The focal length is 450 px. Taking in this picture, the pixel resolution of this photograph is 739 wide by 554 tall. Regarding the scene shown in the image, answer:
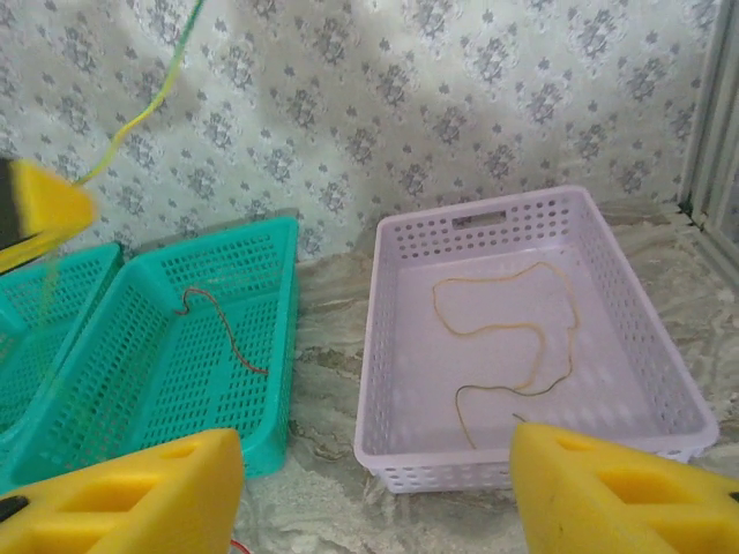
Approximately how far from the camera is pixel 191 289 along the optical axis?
2.163 ft

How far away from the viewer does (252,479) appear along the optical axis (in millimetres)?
446

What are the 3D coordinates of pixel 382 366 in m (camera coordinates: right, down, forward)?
(0.012, 0.091, 0.463)

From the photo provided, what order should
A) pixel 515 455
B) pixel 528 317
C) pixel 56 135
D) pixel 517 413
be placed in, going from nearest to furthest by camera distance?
pixel 515 455, pixel 517 413, pixel 528 317, pixel 56 135

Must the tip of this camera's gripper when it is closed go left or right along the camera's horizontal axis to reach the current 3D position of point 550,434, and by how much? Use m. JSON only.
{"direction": "right", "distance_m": 0.032}

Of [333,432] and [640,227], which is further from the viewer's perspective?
[640,227]

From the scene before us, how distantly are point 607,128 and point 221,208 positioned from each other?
53.4cm

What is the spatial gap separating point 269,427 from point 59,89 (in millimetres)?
503

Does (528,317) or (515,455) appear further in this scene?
(528,317)

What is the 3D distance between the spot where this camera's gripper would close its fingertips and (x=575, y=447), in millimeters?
38

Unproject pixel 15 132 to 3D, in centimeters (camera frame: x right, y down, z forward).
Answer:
(-47.0, -19.2, 59.0)

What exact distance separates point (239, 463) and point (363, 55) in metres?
0.517

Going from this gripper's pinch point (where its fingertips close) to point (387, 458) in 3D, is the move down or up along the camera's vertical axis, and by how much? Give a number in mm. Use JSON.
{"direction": "down", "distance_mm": 102}

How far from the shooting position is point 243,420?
19.72 inches

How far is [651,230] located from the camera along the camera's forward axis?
56.8 centimetres

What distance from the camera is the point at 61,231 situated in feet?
0.683

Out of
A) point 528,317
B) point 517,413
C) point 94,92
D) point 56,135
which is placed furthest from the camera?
point 56,135

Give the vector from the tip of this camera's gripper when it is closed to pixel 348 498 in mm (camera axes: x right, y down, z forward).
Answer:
(-22, 166, 317)

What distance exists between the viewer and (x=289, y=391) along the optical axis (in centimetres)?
50.0

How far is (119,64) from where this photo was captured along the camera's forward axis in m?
0.531

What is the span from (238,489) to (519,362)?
41.6cm

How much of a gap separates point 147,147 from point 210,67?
148 mm

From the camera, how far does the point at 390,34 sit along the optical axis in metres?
0.503

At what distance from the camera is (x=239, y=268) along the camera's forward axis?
2.126 feet

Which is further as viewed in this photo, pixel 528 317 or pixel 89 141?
pixel 89 141

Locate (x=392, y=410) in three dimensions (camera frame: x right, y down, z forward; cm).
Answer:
(2.1, 13.6, 46.2)

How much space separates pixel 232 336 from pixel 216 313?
0.070 metres
